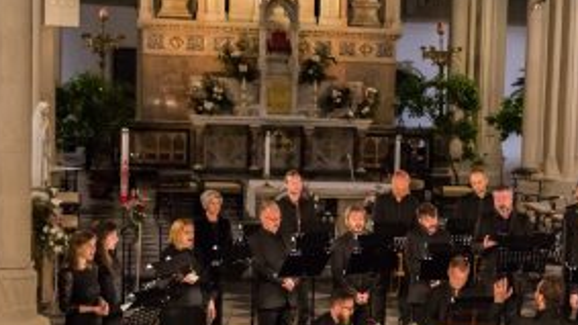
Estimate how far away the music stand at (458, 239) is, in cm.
1525.0
